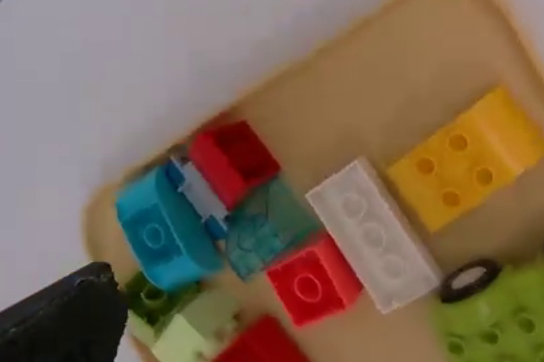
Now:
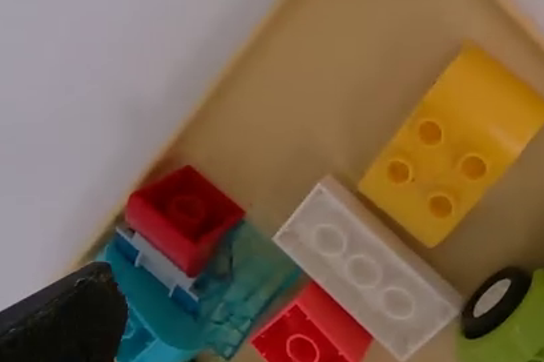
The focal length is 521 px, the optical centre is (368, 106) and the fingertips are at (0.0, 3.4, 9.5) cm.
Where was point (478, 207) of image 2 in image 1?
[478, 207]
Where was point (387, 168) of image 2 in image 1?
[417, 161]
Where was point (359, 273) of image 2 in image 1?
[368, 238]
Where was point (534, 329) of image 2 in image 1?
[494, 306]
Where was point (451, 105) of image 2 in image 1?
[478, 127]
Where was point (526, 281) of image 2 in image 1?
[496, 271]
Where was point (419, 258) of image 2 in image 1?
[418, 237]
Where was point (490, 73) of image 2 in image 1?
[512, 111]
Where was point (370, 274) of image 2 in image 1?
[376, 241]
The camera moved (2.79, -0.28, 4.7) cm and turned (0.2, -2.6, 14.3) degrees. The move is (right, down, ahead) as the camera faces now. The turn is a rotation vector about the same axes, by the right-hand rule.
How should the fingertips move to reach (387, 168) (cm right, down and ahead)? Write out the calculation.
Match in image 1: (417, 161)
Lens distortion: small
Without the rotation = (417, 161) rotated by (-0.2, 2.6, -14.3) degrees = (453, 146)
Shift in x = 453 − 387 = 66 px
Pixels from centre = 453 − 368 = 85 px
Depth = (focal length × move right − pixels from centre × move ahead) ÷ shift = (521 × 2.79 − 85 × 4.7) ÷ 66 = (1453.59 − 399.5) ÷ 66 = 1054.09 ÷ 66 = 16.0 cm
Right of the camera = (x − centre x) × depth ÷ focal length = (387 − 368) × 16.0 ÷ 521 = 0.6 cm
Down from the camera = (y − centre y) × depth ÷ focal length = (168 − 106) × 16.0 ÷ 521 = 1.9 cm
From the fingertips = (right, down, depth) − fingertips = (0.6, 1.9, 16.0) − (0.0, 3.4, 9.5) = (0.6, -1.5, 6.5) cm
Is that point where the fingertips would close? no
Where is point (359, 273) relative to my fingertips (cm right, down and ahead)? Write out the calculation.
Match in image 1: (368, 238)
Lens distortion: small
Without the rotation = (368, 238) rotated by (-0.2, 2.6, -14.3) degrees = (424, 233)
Shift in x = 424 − 359 = 65 px
Pixels from centre = 424 − 368 = 56 px
Depth = (focal length × move right − pixels from centre × move ahead) ÷ shift = (521 × 2.79 − 56 × 4.7) ÷ 65 = (1453.59 − 263.2) ÷ 65 = 1190.39 ÷ 65 = 18.3 cm
Right of the camera = (x − centre x) × depth ÷ focal length = (359 − 368) × 18.3 ÷ 521 = -0.3 cm
Down from the camera = (y − centre y) × depth ÷ focal length = (273 − 106) × 18.3 ÷ 521 = 5.9 cm
From the fingertips = (right, down, depth) − fingertips = (-0.3, 5.9, 18.3) − (0.0, 3.4, 9.5) = (-0.3, 2.5, 8.8) cm
Is that point where the fingertips would close? no
